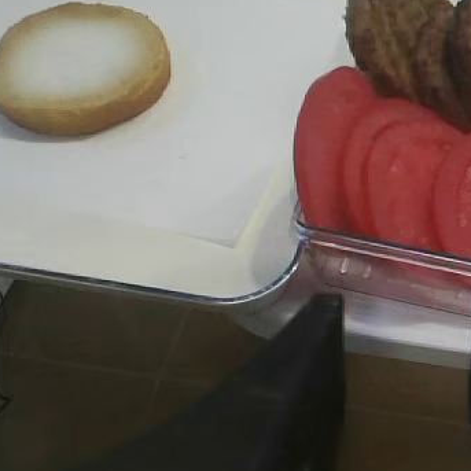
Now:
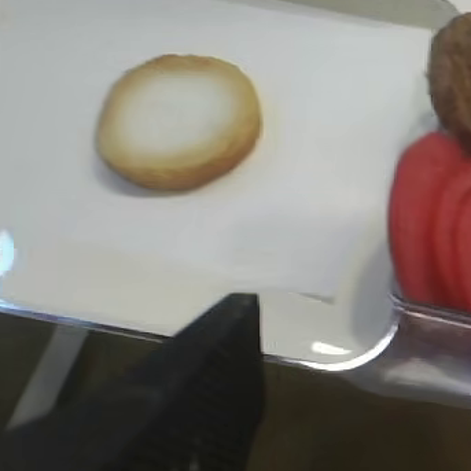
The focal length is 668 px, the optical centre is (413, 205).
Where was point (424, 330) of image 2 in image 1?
[331, 271]
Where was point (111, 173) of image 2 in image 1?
[1, 117]
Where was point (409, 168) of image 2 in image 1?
[319, 97]
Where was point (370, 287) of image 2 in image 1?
[277, 233]
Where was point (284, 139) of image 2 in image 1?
[195, 90]
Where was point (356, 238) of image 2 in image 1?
[265, 186]
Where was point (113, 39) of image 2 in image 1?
out of view
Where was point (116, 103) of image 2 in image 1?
[11, 44]
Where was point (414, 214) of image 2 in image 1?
[322, 143]
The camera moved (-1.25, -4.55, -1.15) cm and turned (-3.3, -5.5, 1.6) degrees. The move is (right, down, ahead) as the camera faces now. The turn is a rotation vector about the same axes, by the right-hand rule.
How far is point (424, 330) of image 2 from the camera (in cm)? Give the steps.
Same point in image 1: (331, 271)
Lens distortion: small
With the camera's turn undone = (331, 271) rotated by (3.3, 5.5, -1.6) degrees = (397, 233)
Disparity in y = 233 − 330 = -97 px
Pixels from centre = 233 − 205 = 28 px
Depth = (focal length × move down − pixels from centre × move ahead) / disparity = (668 × (-4.55) − 28 × (-1.15)) / (-97) = (-3039.4 − (-32.2)) / (-97) = -3007.2 / (-97) = 31.0 cm
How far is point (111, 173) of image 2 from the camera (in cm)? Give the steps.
Same point in image 1: (1, 117)
Lens distortion: too large to triangulate
Depth ≈ 39.0 cm
